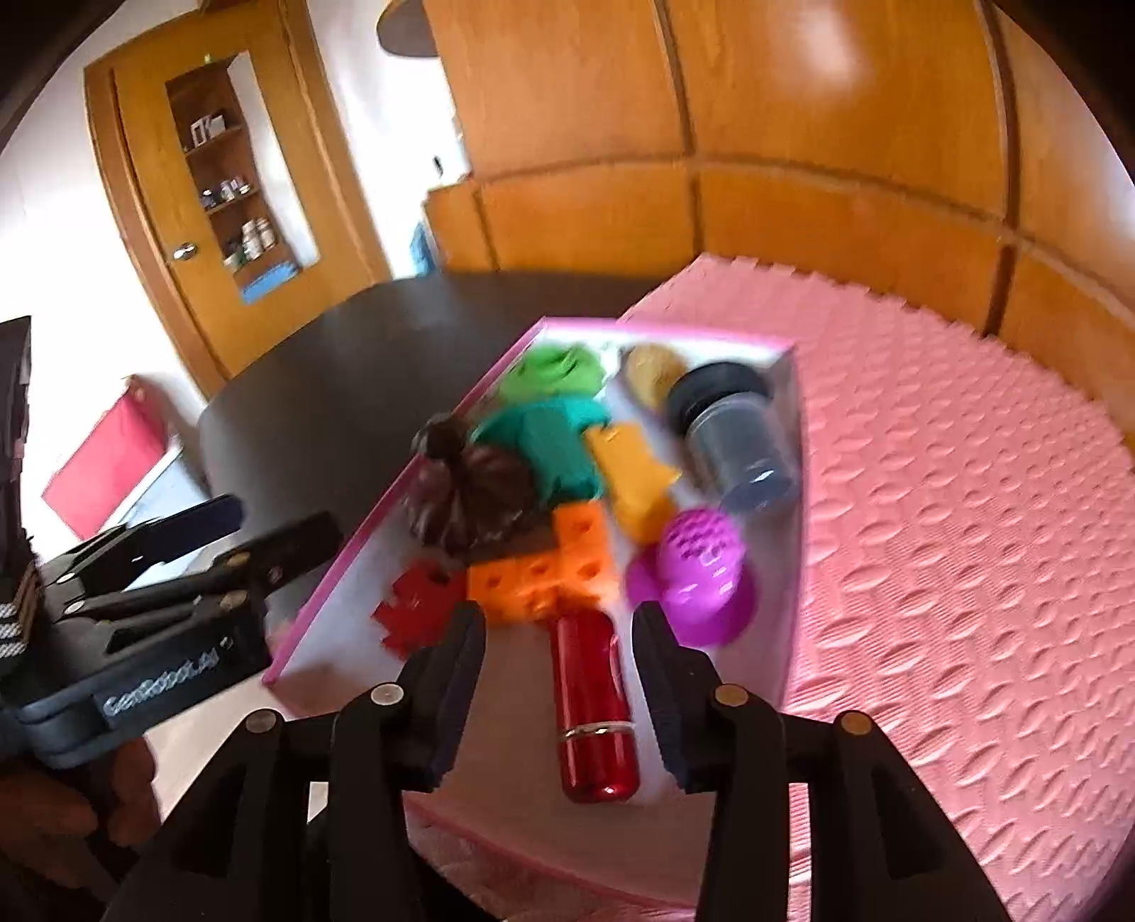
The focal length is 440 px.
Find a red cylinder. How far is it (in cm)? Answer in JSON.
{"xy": [593, 712], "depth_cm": 12.8}
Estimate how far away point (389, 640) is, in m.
0.17
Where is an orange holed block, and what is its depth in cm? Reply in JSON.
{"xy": [514, 587], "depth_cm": 17.2}
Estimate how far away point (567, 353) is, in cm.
25.2
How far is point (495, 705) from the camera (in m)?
0.16
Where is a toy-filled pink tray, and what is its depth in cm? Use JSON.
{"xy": [640, 850], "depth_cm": 11.3}
